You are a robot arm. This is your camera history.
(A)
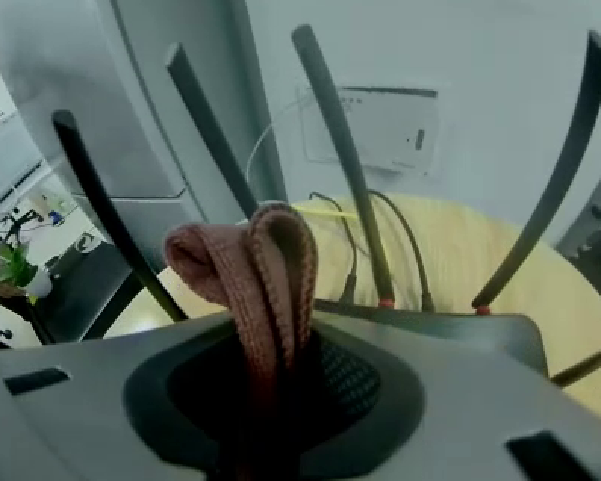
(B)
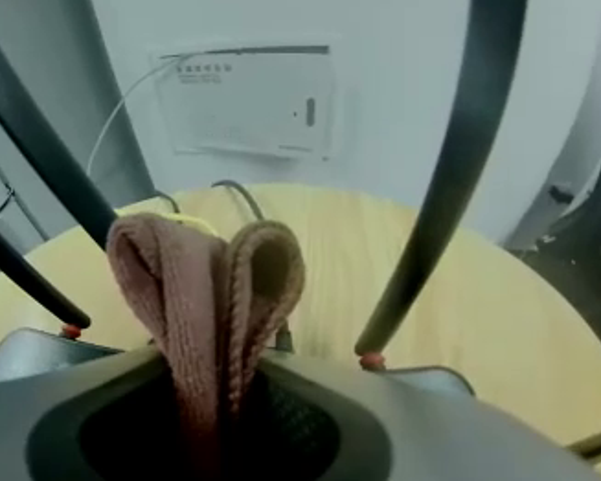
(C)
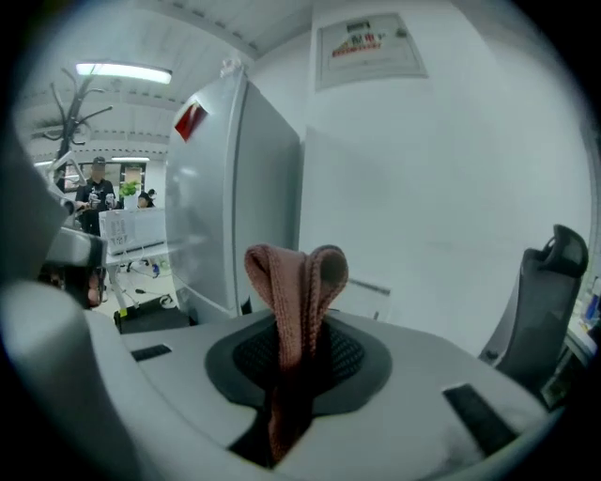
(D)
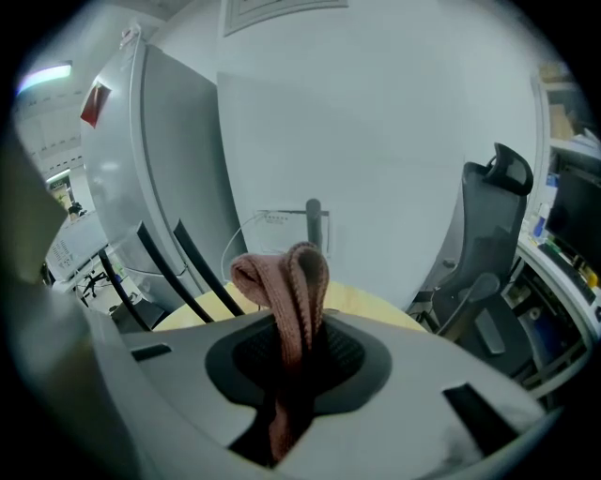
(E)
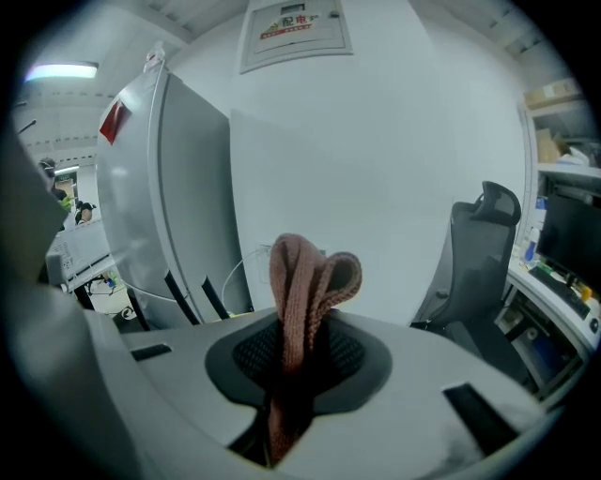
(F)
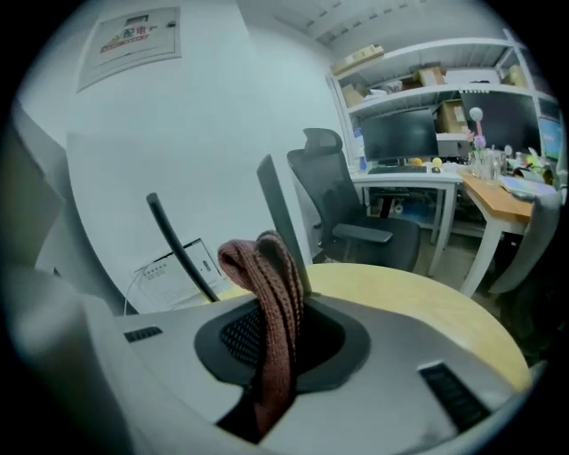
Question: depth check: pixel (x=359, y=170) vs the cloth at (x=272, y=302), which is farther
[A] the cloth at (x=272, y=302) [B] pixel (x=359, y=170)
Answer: [B] pixel (x=359, y=170)

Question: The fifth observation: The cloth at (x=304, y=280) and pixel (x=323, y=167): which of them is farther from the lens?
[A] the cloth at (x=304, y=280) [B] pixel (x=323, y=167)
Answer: [B] pixel (x=323, y=167)

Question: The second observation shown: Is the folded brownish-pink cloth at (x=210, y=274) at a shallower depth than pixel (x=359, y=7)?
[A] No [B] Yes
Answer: [B] Yes

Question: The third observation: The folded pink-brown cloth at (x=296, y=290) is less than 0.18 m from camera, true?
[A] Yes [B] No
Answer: [A] Yes

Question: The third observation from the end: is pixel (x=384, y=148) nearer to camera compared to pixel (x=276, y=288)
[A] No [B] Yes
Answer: [A] No

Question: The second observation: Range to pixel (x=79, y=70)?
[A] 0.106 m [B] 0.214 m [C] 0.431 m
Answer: [C] 0.431 m

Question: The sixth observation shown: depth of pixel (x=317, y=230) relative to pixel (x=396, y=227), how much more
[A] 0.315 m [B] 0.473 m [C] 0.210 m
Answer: [B] 0.473 m

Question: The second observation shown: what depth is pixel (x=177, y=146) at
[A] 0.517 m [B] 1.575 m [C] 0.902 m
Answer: [A] 0.517 m

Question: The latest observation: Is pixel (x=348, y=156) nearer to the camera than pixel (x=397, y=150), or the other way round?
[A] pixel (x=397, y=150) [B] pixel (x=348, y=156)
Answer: [A] pixel (x=397, y=150)

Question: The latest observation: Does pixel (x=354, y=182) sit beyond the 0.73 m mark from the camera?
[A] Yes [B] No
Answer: [A] Yes

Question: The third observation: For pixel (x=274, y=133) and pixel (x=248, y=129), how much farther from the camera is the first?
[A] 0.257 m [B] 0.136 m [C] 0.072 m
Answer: [B] 0.136 m

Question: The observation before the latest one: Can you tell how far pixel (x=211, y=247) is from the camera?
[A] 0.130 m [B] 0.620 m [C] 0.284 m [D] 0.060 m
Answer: [B] 0.620 m

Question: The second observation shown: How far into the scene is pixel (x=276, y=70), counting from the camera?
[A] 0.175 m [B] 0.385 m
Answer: [B] 0.385 m

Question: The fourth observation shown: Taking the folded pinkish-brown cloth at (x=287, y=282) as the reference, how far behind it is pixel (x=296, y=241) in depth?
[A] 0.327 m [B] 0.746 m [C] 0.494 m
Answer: [C] 0.494 m

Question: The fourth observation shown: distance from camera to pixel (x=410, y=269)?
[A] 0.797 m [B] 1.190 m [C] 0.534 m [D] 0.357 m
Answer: [C] 0.534 m

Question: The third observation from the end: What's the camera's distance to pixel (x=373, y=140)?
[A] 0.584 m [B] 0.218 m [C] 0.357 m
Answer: [C] 0.357 m

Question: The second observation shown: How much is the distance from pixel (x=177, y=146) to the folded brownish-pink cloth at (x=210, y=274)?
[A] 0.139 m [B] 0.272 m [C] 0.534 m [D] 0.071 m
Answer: [C] 0.534 m

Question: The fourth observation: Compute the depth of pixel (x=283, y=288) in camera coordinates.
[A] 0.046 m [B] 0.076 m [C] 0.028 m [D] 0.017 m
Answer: [B] 0.076 m

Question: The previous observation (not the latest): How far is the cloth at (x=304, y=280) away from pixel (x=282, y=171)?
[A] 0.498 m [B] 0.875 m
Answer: [A] 0.498 m

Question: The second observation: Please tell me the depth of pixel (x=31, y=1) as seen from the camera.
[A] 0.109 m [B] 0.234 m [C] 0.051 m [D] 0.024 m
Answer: [B] 0.234 m

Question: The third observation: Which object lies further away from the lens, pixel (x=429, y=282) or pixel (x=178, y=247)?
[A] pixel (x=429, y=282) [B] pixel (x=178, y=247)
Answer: [B] pixel (x=178, y=247)

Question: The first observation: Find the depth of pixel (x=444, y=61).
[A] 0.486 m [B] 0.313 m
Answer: [B] 0.313 m

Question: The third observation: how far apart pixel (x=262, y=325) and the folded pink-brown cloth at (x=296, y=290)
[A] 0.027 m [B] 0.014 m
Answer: [A] 0.027 m

